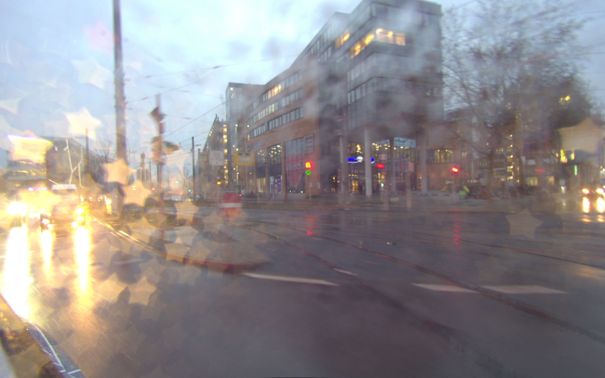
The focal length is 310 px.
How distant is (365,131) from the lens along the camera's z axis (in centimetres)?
4403

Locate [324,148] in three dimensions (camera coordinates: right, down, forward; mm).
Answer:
(4819, -6782, 56206)

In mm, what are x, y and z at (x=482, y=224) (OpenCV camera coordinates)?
(7336, 1403, 12490)

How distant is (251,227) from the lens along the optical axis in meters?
6.79

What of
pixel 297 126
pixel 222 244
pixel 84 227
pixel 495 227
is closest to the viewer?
pixel 495 227

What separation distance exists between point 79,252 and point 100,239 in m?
2.28

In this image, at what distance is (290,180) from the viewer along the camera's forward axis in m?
58.4

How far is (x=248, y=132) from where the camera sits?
256 ft

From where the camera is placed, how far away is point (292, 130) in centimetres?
5737

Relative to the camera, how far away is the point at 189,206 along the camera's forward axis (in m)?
42.2

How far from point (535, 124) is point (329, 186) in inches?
1244

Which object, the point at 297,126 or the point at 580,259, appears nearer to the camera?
the point at 580,259

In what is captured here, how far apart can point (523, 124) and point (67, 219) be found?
42660 mm

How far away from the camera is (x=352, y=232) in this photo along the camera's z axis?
11.4m

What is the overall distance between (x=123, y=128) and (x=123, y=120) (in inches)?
22.9

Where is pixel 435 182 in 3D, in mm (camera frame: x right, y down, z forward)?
(31899, -1128, 73136)

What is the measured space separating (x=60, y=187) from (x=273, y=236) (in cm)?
2570

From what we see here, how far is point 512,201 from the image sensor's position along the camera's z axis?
29649 mm

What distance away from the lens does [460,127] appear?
29.6m

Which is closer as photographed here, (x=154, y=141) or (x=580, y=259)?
(x=580, y=259)

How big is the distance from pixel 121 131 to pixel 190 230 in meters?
6.97

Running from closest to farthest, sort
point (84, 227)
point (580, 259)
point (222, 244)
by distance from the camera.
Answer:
point (580, 259) → point (84, 227) → point (222, 244)

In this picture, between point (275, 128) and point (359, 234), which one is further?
point (275, 128)
